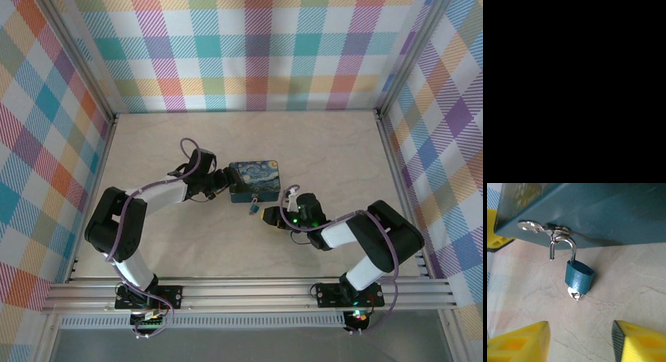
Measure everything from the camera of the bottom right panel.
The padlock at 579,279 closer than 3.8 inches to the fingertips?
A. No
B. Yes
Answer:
B
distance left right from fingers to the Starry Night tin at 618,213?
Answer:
0.017 metres right
